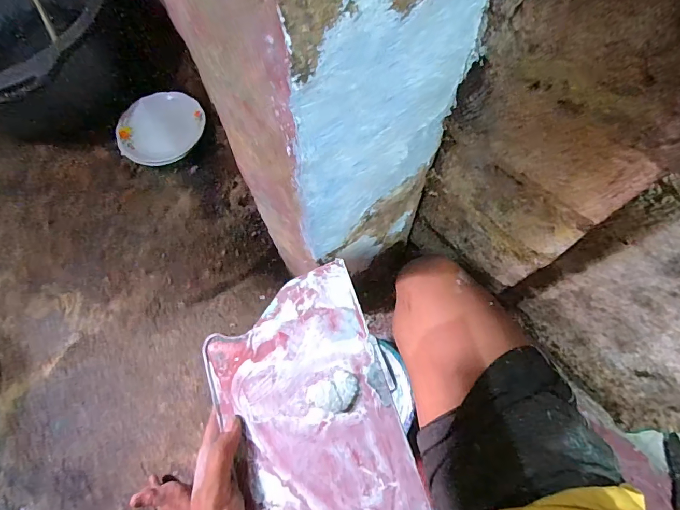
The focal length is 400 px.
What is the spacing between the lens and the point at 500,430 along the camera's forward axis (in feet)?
1.457

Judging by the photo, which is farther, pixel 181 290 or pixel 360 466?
pixel 181 290

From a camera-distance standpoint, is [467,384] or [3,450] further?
[3,450]

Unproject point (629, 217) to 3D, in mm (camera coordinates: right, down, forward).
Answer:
(276, -35, 396)

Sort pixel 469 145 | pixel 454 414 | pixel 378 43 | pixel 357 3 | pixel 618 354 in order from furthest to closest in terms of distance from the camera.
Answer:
pixel 618 354
pixel 454 414
pixel 469 145
pixel 378 43
pixel 357 3

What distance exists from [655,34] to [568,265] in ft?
1.019

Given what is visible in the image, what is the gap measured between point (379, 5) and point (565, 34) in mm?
147

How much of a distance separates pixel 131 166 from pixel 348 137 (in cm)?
83.8

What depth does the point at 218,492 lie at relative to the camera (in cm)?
28.5

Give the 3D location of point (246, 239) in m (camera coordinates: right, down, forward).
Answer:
(-0.203, -0.033, 0.861)

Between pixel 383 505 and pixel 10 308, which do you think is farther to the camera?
pixel 10 308

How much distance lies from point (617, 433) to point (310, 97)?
76.4cm

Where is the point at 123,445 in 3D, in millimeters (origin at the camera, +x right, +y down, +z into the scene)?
(-385, 339, 688)

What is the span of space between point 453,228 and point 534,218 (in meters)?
0.136

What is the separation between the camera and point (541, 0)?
275 millimetres

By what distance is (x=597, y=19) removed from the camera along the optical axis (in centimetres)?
25.9

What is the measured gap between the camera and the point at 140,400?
0.719 metres

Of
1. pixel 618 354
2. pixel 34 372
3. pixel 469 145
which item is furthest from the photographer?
pixel 34 372

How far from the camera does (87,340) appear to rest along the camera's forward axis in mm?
780

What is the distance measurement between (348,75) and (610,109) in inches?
7.37

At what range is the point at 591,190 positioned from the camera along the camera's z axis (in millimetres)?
347

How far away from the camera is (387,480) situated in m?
0.274

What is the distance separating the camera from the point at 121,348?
75.9 cm
